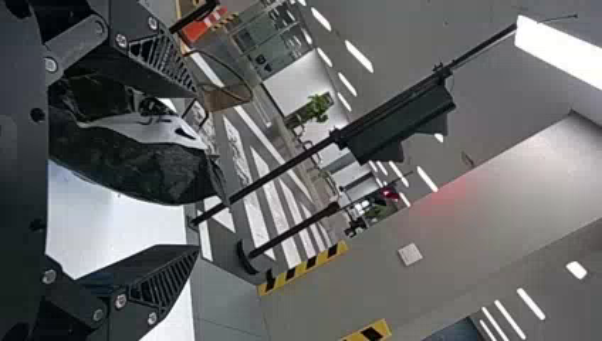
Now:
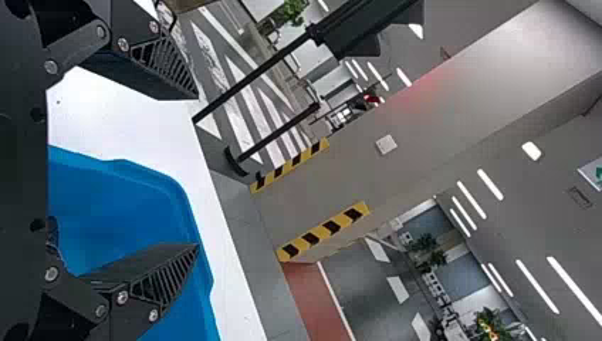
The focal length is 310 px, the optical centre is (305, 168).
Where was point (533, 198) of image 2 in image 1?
[584, 324]
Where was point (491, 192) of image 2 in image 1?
[532, 312]
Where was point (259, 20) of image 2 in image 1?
[286, 115]
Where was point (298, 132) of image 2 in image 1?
[316, 226]
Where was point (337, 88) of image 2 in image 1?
[356, 180]
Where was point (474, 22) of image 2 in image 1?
[496, 131]
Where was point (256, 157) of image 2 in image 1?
[269, 253]
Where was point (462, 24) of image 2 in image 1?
[483, 133]
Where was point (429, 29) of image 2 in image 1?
[449, 134]
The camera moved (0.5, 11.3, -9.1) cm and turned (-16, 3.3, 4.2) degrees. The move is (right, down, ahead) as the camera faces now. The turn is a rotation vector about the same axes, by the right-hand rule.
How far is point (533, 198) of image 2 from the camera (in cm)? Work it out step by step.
Match in image 1: (584, 324)
Lens distortion: small
Corrected for the turn = (584, 324) rotated by (16, -3.3, -4.2) degrees = (539, 205)
Parallax in y = 205 - 198 = 7 px, too small to triangulate
Depth by eye ≈ 444.8 cm
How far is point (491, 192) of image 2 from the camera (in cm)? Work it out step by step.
Match in image 1: (532, 312)
Lens distortion: small
Corrected for the turn = (532, 312) rotated by (16, -3.3, -4.2) degrees = (496, 199)
Parallax in y = 199 - 192 = 7 px, too small to triangulate
Depth by eye ≈ 596.0 cm
